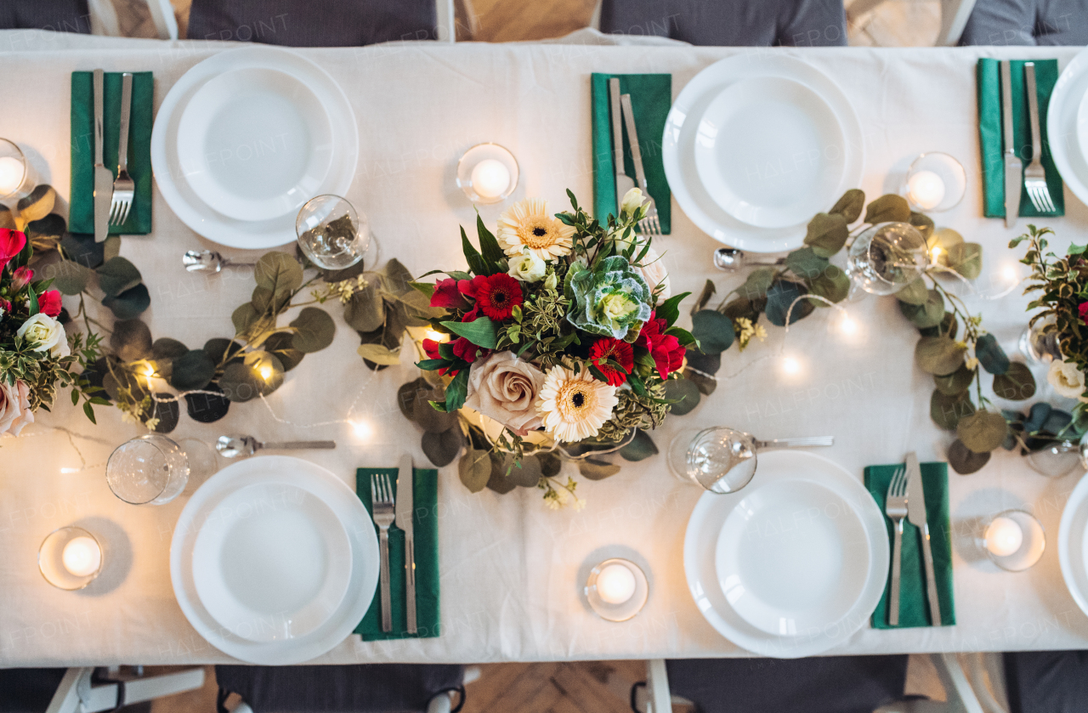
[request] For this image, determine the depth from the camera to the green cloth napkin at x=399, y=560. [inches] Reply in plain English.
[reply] Estimated at 39.4 inches.
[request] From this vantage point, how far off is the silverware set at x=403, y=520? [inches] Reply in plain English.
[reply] 39.3 inches or so.
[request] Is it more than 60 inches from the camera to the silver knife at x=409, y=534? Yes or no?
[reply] no
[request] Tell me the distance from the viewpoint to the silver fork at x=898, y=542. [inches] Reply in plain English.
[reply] Depth: 39.9 inches.
